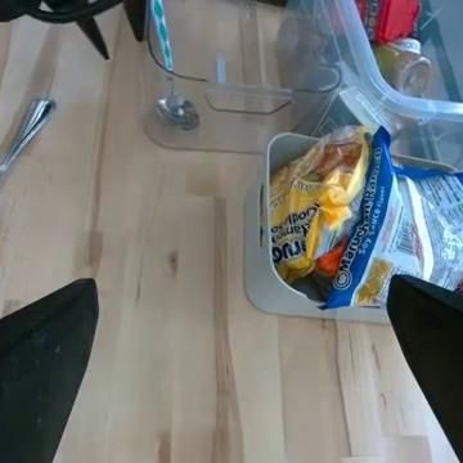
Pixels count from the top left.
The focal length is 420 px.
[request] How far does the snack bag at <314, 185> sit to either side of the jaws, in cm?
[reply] right 6.4 cm
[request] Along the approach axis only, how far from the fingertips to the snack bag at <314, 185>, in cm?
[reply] 20.8 cm
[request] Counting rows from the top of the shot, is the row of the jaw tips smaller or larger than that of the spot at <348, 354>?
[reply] smaller
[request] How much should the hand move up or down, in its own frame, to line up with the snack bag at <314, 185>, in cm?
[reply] down 2.4 cm
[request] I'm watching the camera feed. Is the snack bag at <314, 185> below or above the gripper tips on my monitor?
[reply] above
